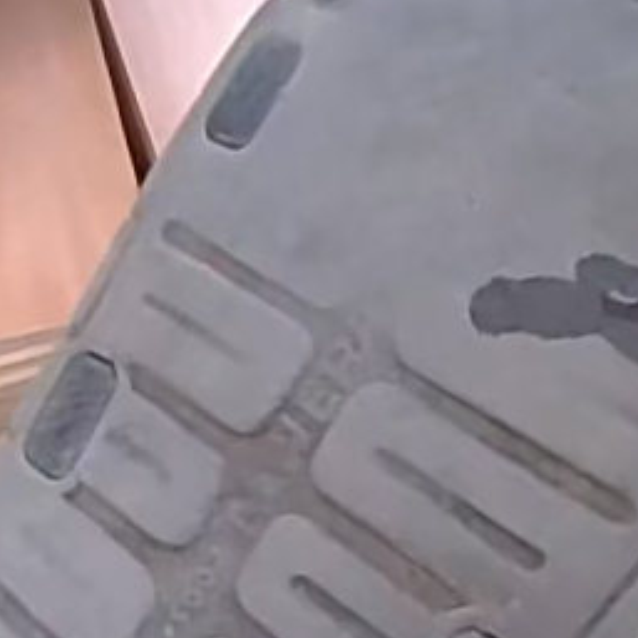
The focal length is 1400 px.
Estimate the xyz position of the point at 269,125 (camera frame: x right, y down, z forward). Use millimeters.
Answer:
(-7, -29, 208)

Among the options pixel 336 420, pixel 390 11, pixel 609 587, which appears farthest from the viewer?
pixel 390 11

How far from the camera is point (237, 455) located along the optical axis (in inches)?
7.47

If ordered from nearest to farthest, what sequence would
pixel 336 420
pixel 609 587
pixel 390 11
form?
pixel 609 587
pixel 336 420
pixel 390 11

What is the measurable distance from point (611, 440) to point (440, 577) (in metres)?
0.026

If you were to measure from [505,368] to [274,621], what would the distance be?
0.043 meters

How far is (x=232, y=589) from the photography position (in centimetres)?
18.4

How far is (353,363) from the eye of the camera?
18.6cm

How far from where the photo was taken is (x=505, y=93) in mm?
192

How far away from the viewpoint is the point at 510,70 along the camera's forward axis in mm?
193

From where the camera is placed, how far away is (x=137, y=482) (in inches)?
7.68

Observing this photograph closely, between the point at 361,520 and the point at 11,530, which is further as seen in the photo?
the point at 11,530

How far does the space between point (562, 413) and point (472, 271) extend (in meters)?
0.023

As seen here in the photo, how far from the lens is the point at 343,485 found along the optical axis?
181mm

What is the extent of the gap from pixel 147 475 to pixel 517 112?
0.233 ft

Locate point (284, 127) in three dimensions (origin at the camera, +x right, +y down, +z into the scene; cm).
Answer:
(-0.5, -2.8, 20.7)

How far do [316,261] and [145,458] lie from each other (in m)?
0.036

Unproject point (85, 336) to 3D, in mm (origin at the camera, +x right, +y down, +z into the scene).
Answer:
(-35, 3, 210)

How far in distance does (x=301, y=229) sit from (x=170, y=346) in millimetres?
25

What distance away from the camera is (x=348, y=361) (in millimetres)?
187

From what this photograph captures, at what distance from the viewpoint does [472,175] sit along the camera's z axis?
7.44 inches

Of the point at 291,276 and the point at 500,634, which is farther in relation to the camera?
the point at 291,276
